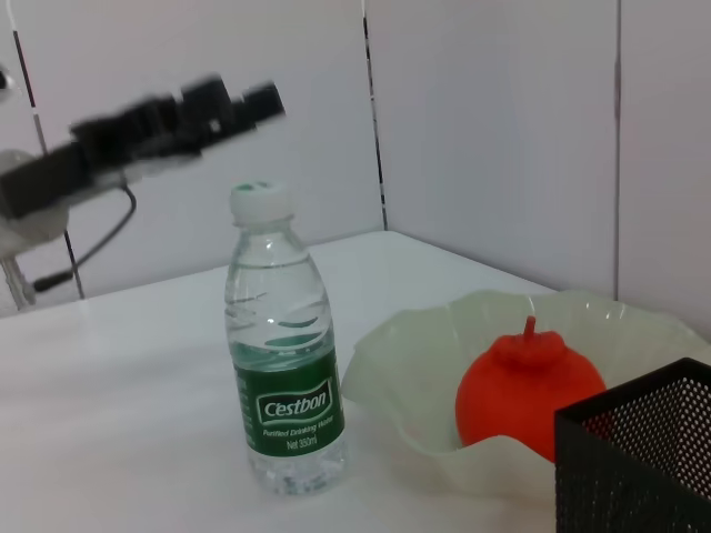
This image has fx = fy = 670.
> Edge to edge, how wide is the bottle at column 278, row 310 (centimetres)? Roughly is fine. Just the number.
6
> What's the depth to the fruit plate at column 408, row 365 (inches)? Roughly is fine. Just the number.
18
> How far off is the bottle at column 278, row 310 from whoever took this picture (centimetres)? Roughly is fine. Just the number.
36
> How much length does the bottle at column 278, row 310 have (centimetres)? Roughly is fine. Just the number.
18
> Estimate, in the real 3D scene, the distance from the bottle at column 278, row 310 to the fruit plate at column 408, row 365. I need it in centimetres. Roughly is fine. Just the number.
14
